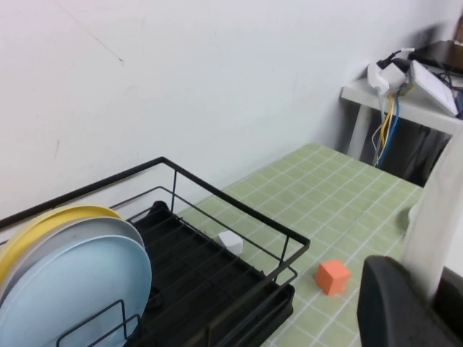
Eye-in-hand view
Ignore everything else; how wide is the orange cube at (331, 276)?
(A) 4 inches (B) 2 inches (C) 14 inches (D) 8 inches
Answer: (B) 2 inches
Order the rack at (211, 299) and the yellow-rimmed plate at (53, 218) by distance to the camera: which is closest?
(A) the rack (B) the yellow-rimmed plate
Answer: (B) the yellow-rimmed plate
